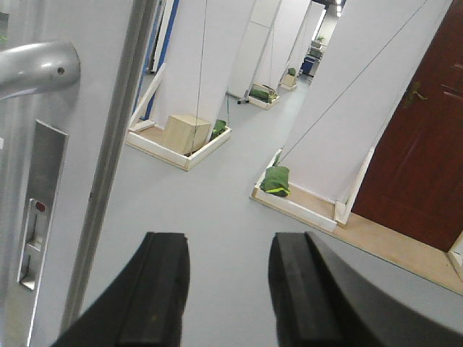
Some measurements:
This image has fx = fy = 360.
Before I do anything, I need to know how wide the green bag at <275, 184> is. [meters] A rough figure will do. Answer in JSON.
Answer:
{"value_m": 0.2}
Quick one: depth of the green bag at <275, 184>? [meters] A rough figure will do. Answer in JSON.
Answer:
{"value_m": 2.5}
